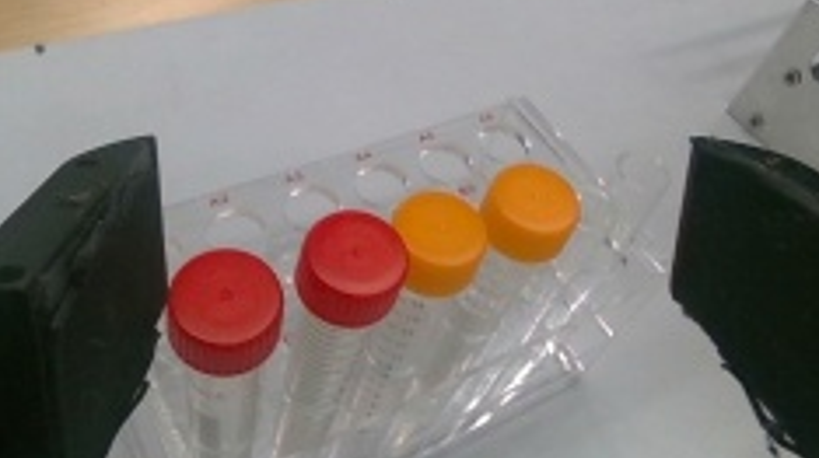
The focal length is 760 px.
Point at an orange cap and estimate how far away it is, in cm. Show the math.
Pixel: (439, 222)
Endpoints: (439, 194), (439, 295)
Span in the image = 295 - 194 = 101 px
Actual span ≈ 2.2 cm
Distance = focal length · actual span / span in the image = 760 · 2.2 / 101 = 16.6 cm
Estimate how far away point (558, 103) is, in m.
0.38
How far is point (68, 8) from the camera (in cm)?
40.3
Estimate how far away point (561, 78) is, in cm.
39.3
